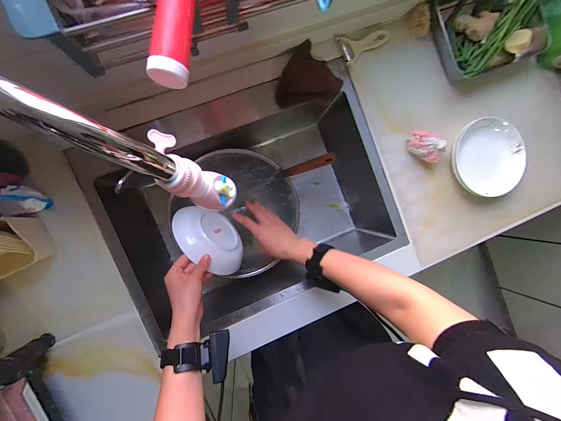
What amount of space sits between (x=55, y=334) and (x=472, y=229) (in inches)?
37.65

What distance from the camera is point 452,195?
0.611 metres

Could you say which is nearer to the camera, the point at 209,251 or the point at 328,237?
the point at 209,251

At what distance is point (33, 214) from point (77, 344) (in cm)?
26.3

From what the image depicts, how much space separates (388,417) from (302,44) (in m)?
0.603

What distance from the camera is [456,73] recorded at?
55.5 cm

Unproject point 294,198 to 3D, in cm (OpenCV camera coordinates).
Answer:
(3.4, -2.9, 63.5)

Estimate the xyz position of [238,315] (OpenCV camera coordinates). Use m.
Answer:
(-0.090, 0.225, 0.540)

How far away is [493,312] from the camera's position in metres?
1.801

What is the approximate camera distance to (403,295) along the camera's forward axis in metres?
0.331

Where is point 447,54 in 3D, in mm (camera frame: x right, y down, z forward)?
(369, -345, 558)

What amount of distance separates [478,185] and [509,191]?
0.061 metres

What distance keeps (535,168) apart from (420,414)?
105.7 cm

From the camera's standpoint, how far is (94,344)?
497 millimetres

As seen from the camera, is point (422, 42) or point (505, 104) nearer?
point (422, 42)

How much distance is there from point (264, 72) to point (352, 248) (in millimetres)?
566

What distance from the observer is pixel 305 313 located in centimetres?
57.9

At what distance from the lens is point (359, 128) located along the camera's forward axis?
57.6 centimetres

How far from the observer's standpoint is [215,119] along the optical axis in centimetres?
68.6

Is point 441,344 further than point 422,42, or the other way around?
point 422,42

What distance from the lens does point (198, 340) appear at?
397 mm

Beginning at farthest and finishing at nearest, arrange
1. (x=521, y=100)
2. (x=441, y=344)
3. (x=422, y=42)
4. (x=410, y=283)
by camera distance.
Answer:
(x=521, y=100)
(x=422, y=42)
(x=410, y=283)
(x=441, y=344)

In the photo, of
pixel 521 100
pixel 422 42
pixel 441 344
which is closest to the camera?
pixel 441 344
